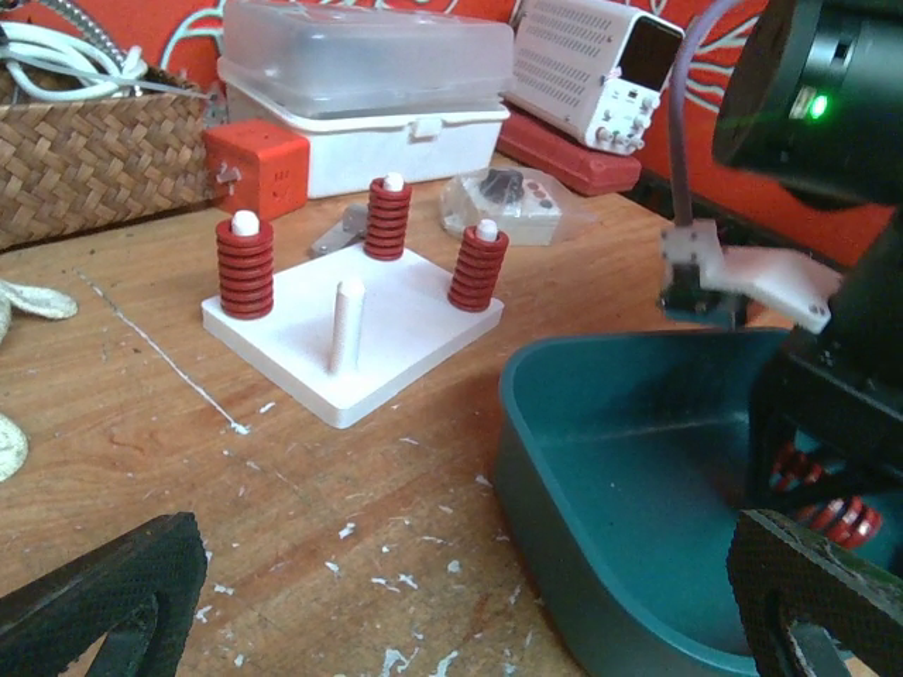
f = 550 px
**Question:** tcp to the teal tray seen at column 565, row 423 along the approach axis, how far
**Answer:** Projected onto the approach axis, the distance from the fingertips to the teal tray seen at column 565, row 423 comes to 183 mm.

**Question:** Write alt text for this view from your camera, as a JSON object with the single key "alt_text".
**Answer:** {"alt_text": "A worn wooden table with a white peg board holding stacks of red rings, beside a teal bin that a black robot arm is reaching into."}

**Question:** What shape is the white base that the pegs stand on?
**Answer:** The white base is a flat, roughly rectangular plate with slightly rounded corners.

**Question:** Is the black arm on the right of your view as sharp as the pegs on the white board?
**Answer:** No, it's blurrier.

